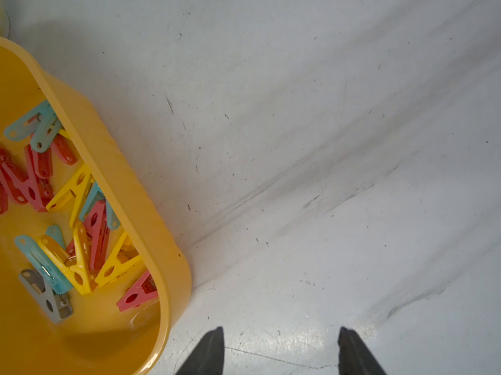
> Straight-line distance, gripper fingertips to the red peg @ (96, 223)?
[a] 92.2 cm
[b] 43.1 cm
[c] 20.1 cm
[c]
> is the red clothespin @ (0, 185) more right than the gripper fingers
[a] Yes
[b] No
[b]
> what's the forward distance to the red clothespin @ (0, 185) from the fingertips along the tool axis
[a] 2.2 cm
[b] 4.2 cm
[c] 7.9 cm
[d] 14.9 cm
[d]
